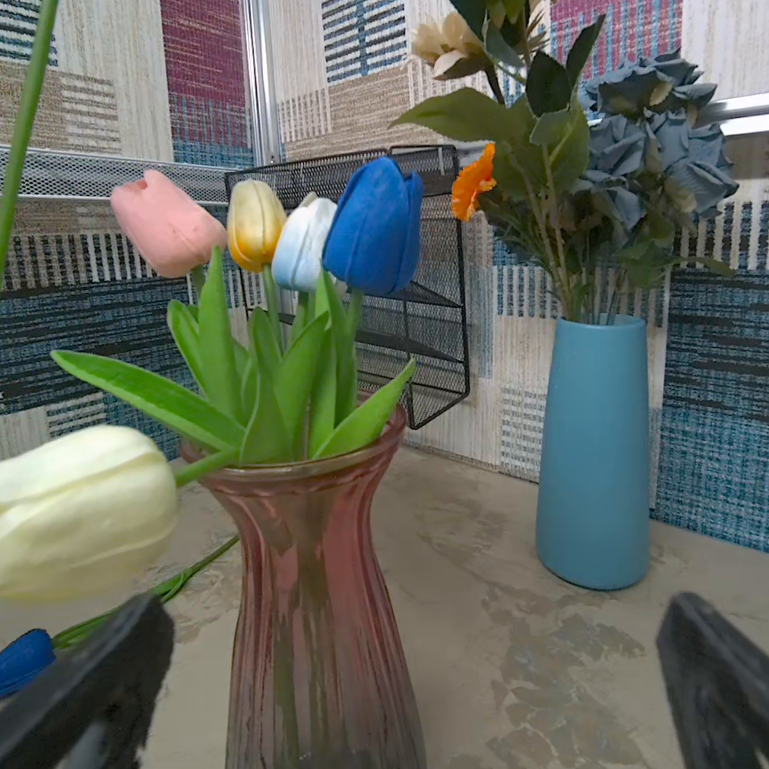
- If image x increased to the left instead, would the x of the yellow tulip at pixel (257, 214) minus the x of the tall blue vase be negative or positive?
= positive
- If the robot kept only the right half of the image, would the tall blue vase still be visible?
= yes
- If the image were displayed upside down on a monitor, which of the pink tulip at pixel (172, 220) or the tall blue vase would a viewer see further down the screen?
= the pink tulip
- If you read the photo like a line of English text, does the pink tulip at pixel (172, 220) come before or after the middle?
= before
- Is the strip of image to the left of the pink tulip at pixel (172, 220) wider than the strip to its right?
= no
- In a NumPy image array indexed as img[row, col] with row 0 at the top, is the row index of the blue tulip at pixel (374, 242) smaller than that of the tall blue vase?
= yes
